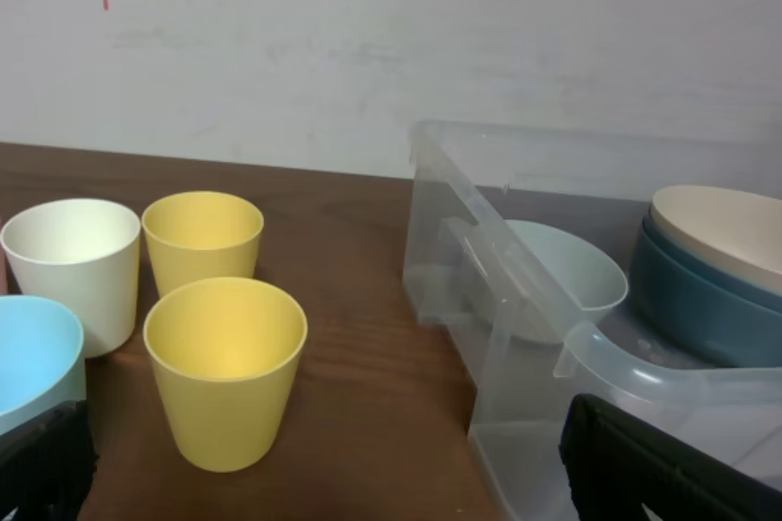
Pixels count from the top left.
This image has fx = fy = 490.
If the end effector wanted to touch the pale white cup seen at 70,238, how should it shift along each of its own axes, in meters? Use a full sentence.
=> It's 0.164 m to the left, 0.064 m down and 0.223 m forward.
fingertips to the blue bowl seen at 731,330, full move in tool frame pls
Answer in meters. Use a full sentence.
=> It's 0.286 m to the right, 0.127 m down and 0.208 m forward.
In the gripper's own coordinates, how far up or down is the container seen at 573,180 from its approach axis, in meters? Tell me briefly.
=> Move the gripper 0.054 m down.
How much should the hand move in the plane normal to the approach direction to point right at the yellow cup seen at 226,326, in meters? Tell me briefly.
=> Shift 0.051 m to the left and 0.086 m down.
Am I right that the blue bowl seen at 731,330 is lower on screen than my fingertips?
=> No.
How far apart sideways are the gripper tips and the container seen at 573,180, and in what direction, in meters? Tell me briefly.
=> For the container seen at 573,180: 0.209 m to the right.
